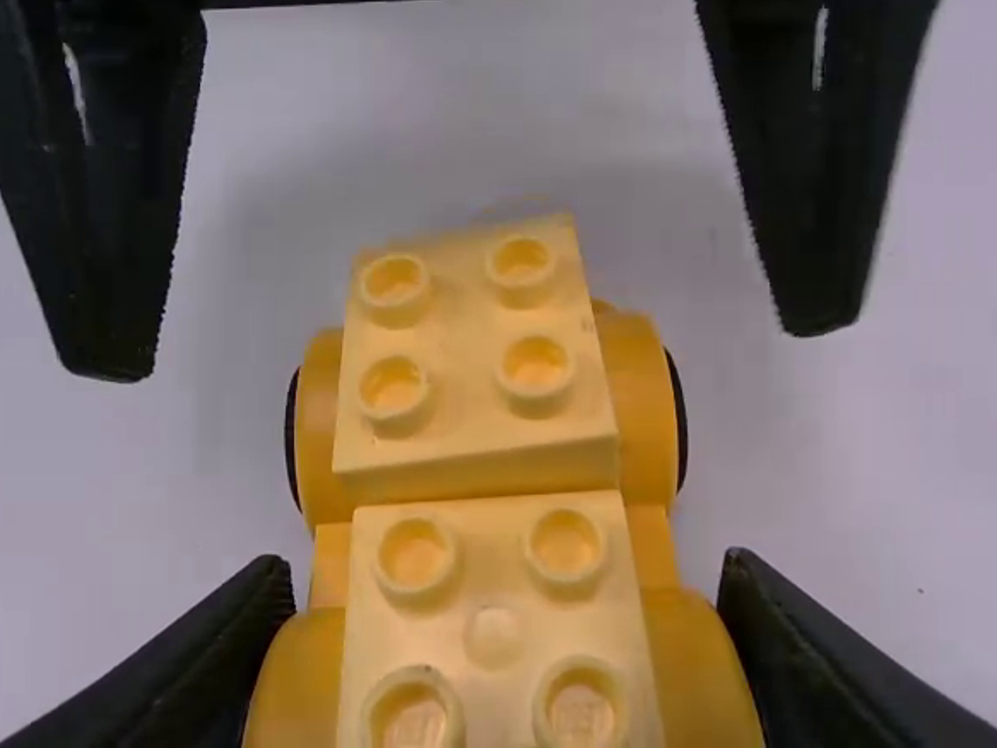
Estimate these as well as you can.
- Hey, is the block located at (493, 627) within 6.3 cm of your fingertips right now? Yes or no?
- Yes
